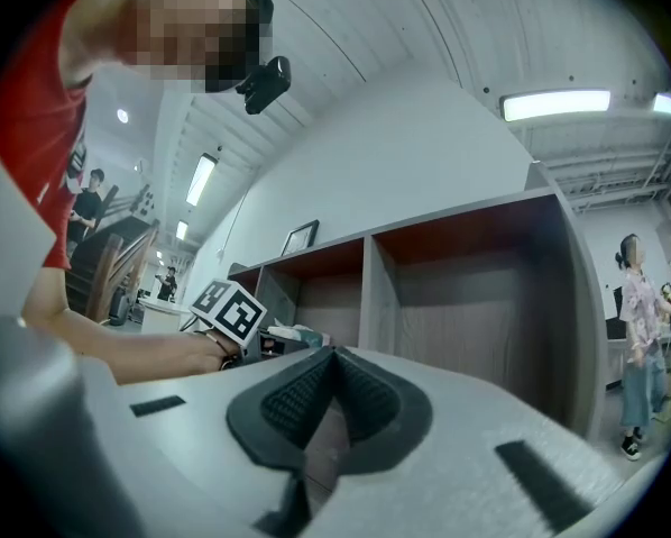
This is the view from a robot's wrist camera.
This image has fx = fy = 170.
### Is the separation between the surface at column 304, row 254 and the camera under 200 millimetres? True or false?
false

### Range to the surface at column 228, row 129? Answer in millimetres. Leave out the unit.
1369

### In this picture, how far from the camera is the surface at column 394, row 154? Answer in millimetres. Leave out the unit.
460

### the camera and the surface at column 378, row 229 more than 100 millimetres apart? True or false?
true

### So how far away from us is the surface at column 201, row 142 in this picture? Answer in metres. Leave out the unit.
1.455

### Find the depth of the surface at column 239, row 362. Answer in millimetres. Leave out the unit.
202

